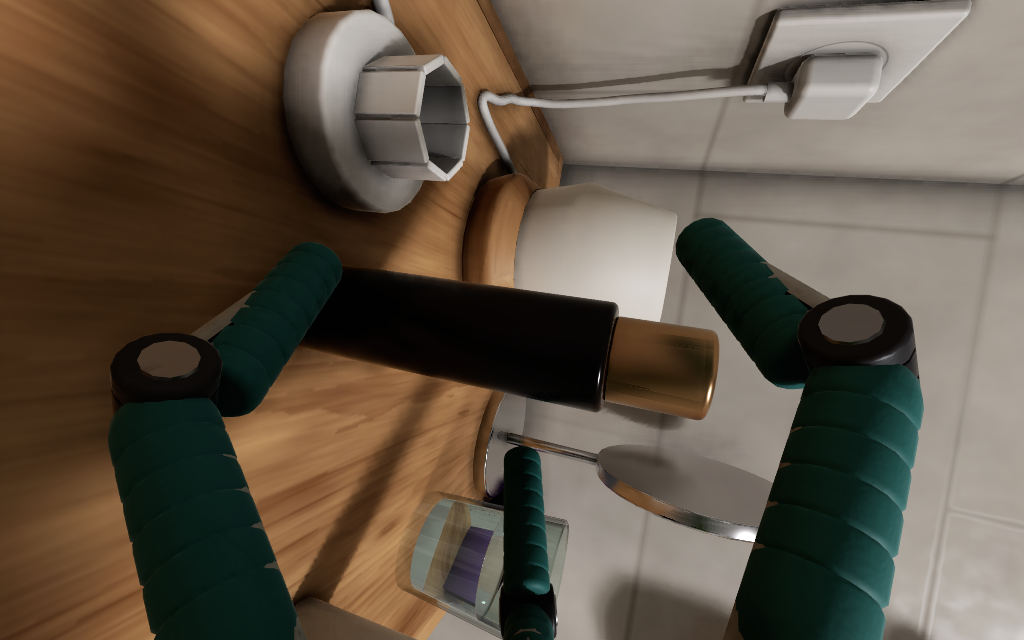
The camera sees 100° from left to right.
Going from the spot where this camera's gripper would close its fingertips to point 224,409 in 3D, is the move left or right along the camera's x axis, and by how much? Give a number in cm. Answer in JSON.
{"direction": "left", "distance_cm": 5.2}

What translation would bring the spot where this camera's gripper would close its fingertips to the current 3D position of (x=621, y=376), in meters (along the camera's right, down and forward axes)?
(0.029, 0.010, -0.013)

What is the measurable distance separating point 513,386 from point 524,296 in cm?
2.7

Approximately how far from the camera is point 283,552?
166 millimetres

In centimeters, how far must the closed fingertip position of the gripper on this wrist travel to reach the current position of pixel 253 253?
8.5

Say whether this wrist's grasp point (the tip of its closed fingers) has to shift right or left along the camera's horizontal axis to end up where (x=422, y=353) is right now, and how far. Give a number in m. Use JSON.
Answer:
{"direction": "left", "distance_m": 0.028}

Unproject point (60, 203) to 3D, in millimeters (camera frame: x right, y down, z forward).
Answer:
(-94, -24, 89)

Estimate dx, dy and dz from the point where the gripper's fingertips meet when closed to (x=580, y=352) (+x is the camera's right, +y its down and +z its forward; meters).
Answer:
(0.018, 0.004, -0.014)

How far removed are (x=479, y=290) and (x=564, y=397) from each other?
0.136ft

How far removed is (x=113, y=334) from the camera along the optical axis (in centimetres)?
10.2

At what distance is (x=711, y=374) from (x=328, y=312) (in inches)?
4.59

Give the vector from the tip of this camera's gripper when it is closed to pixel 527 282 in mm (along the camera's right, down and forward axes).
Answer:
(9, -28, 137)

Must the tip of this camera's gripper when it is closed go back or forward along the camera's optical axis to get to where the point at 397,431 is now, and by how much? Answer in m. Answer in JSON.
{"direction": "forward", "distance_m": 0.103}

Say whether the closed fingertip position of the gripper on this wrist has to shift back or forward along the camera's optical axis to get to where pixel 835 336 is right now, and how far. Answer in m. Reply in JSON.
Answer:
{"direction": "back", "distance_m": 0.066}

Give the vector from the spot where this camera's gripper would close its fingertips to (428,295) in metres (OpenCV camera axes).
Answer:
(-0.026, -0.013, 0.004)

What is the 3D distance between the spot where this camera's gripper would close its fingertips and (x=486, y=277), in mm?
141

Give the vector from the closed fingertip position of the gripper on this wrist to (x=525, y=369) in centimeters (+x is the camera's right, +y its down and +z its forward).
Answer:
(0.3, 0.9, -0.9)

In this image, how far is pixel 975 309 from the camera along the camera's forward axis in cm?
38.8

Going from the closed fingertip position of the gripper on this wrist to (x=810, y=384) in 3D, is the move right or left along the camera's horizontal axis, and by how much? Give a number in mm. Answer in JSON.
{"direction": "right", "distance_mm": 45}

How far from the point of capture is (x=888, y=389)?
58 millimetres
